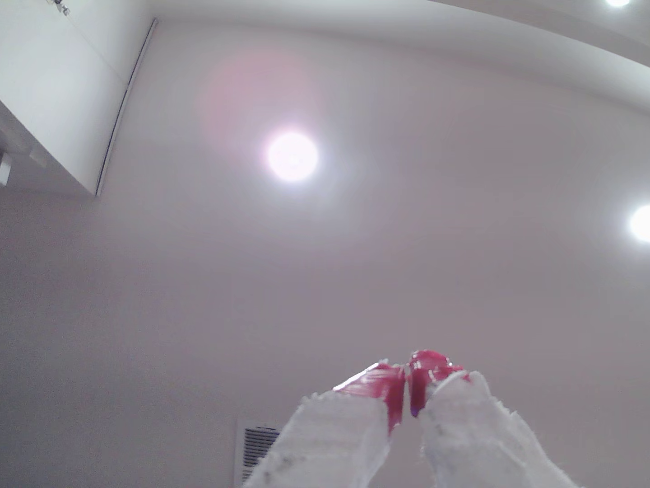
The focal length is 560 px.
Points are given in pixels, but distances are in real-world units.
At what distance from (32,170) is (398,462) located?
0.882m

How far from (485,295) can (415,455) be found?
1.100 feet

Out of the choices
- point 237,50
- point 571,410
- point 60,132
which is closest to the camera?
point 60,132

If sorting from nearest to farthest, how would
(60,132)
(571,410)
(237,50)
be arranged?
(60,132) → (571,410) → (237,50)

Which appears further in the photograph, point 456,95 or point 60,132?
point 456,95

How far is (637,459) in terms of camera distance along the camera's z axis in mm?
969

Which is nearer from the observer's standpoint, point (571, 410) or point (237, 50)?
point (571, 410)

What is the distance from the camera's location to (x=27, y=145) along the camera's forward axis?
0.793m

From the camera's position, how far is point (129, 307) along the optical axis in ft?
3.177

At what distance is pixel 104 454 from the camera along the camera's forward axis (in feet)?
2.905

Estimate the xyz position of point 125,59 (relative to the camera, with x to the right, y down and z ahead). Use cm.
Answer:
(-43.7, -39.8, 106.3)

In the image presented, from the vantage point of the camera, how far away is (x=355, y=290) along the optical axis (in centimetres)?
101.8

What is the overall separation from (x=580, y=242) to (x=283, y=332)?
646 millimetres

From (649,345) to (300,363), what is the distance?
76.8cm

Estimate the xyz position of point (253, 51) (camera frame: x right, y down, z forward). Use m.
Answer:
(-0.159, -0.419, 1.137)

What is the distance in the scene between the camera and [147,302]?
0.974 m

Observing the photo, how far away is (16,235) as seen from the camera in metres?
0.979

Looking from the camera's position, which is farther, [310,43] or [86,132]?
[310,43]

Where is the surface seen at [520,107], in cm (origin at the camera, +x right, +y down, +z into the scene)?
(43.4, -31.1, 116.1)

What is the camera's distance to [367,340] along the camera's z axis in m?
0.995

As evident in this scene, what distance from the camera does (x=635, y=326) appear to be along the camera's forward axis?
3.457 ft

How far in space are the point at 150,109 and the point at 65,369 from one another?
0.555 meters

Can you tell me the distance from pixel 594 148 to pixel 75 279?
116.2 centimetres
